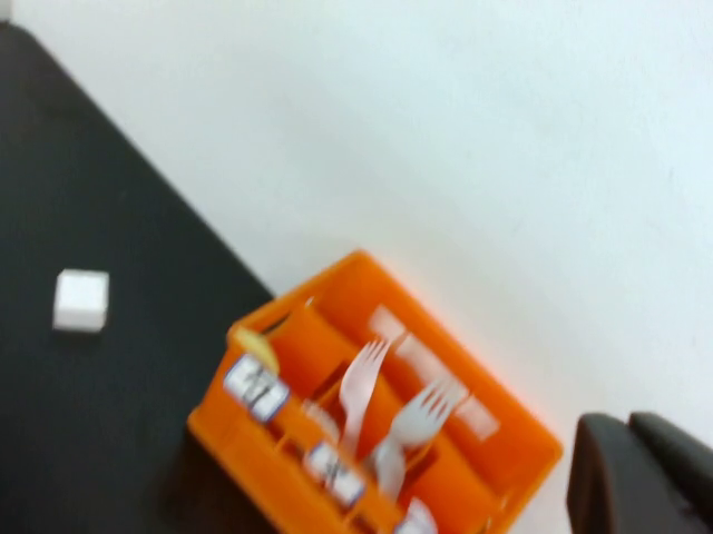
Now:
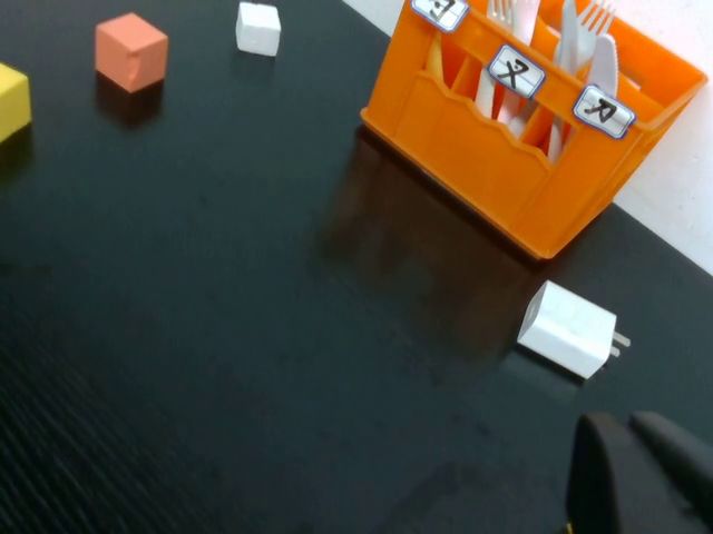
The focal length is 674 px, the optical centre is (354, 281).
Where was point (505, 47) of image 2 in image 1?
[324, 443]
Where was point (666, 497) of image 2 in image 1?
on the gripper
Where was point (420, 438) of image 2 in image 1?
out of view
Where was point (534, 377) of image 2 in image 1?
out of view
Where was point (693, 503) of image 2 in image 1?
on the gripper
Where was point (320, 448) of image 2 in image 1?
out of view
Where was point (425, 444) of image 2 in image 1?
out of view
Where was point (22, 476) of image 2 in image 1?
out of view
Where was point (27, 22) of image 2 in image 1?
out of view
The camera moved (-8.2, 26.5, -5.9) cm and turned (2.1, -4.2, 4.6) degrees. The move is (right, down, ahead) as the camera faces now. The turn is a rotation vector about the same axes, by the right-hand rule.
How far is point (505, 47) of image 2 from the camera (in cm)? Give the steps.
Same point in image 1: (324, 443)
Lens distortion: small
Corrected for the turn = (324, 443) rotated by (-2.1, 4.2, -4.6) degrees = (388, 469)
Parallax in y = 469 − 47 = 422 px
Pixels from centre = 469 − 281 = 188 px
Depth = (focal length × move down − pixels from centre × move ahead) ÷ parallax = (674 × 26.5 − 188 × (-5.9)) ÷ 422 = (17861 − (-1109.2)) ÷ 422 = 18970.2 ÷ 422 = 45.0 cm
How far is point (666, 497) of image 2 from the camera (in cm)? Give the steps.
Same point in image 1: it moves with the camera, so can't triangulate
Depth ≈ 8.6 cm
